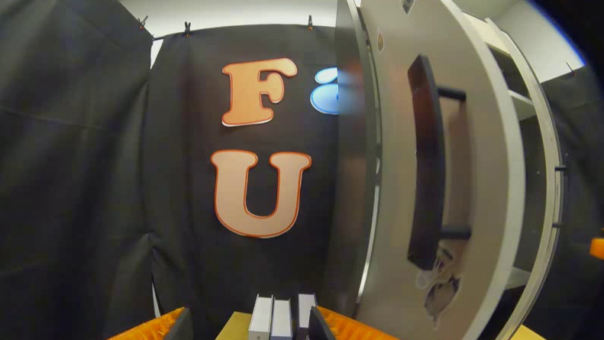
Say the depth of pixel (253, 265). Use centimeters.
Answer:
71.9 centimeters
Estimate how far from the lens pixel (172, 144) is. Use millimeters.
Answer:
747 millimeters
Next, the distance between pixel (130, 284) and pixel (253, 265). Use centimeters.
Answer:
41.4 centimeters
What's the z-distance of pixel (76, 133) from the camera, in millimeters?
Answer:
411 millimeters
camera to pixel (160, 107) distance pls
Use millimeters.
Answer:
755 millimeters
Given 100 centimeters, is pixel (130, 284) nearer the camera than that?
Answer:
Yes
